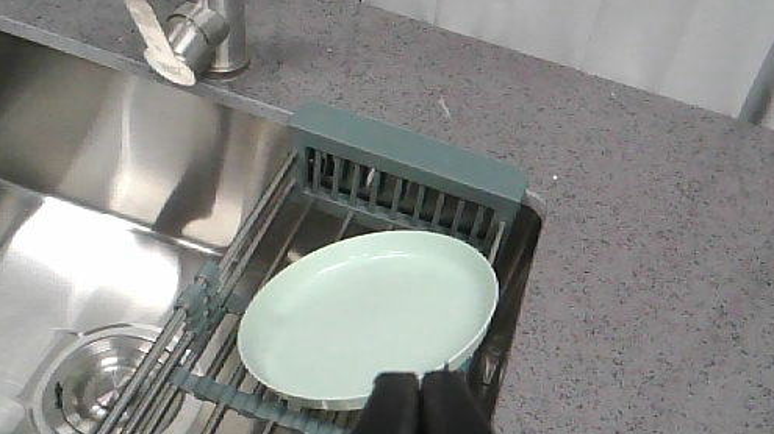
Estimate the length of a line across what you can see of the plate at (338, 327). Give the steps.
Physical size ≈ 18.0 cm
Edge pixels: (246, 365), (491, 267)
Size in pixels = sqrt((491 - 246)^2 + (365 - 267)^2) = 264 px
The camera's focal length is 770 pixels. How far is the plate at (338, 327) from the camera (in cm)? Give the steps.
Depth = focal length * physical size / size in pixels = 770 * 18.0 / 264 = 52.5 cm
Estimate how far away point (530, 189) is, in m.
0.60
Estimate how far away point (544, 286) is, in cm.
53.8
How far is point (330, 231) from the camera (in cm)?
64.7
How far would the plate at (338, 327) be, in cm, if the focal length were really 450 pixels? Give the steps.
Depth = focal length * physical size / size in pixels = 450 * 18.0 / 264 = 30.7 cm
